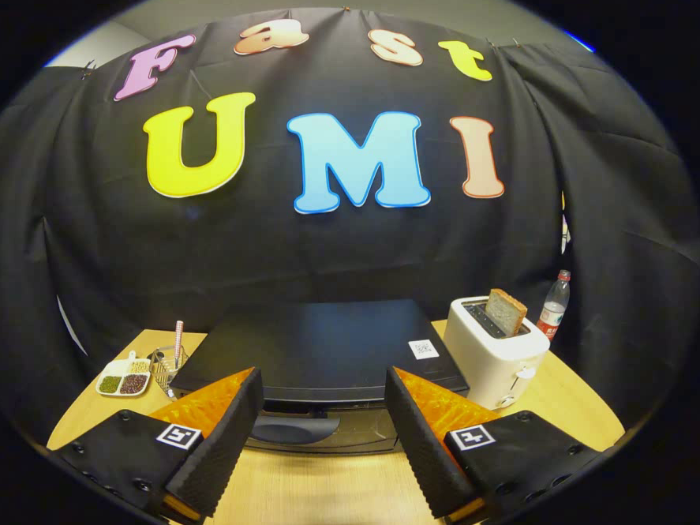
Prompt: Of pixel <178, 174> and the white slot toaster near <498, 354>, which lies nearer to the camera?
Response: the white slot toaster near <498, 354>

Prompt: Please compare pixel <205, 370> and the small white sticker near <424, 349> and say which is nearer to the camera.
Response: pixel <205, 370>

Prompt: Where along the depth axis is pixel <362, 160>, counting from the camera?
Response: roughly 58.6 cm

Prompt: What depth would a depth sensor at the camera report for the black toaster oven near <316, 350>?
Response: roughly 28.7 cm

